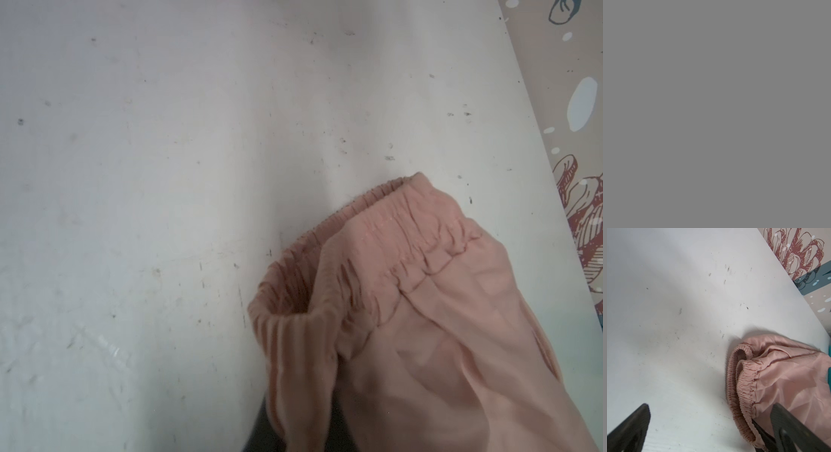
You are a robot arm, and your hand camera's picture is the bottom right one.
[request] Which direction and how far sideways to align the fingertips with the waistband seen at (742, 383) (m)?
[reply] Right by 0.061m.
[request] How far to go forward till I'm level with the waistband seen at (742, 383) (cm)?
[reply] 10.5cm.
